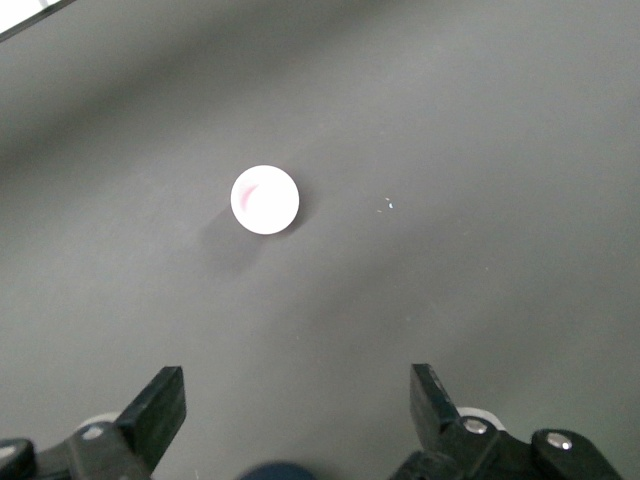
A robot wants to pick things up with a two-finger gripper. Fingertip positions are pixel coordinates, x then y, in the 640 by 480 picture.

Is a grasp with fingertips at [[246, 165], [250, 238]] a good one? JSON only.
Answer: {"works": true}

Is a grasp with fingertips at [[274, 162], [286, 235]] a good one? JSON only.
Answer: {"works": true}

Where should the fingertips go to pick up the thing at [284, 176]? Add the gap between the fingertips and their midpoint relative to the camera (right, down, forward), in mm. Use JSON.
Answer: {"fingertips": [[268, 164], [277, 236]], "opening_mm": 88, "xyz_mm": [-61, -52, 468]}

